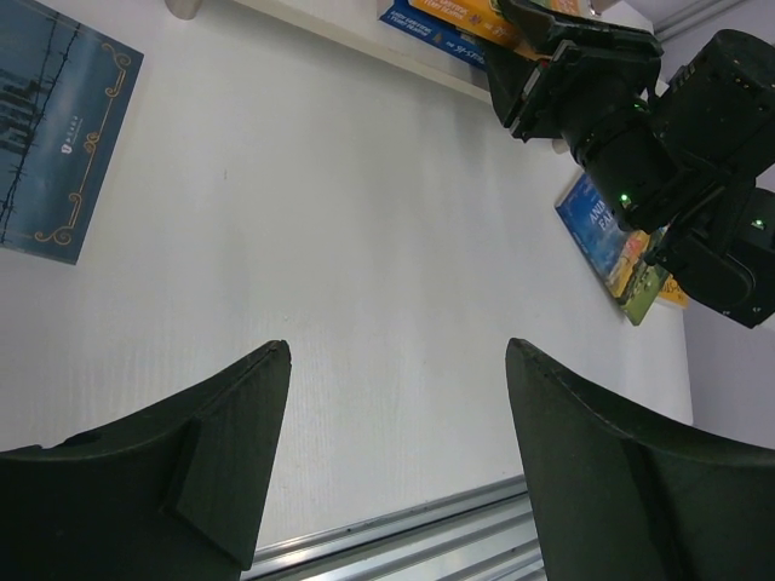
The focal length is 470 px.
The side of the gripper that the blue-spined book at (68, 78) is on is the left.
Only counting the approach direction, the blue-spined book at (68, 78) is forward of the fingertip plane by eight inches.
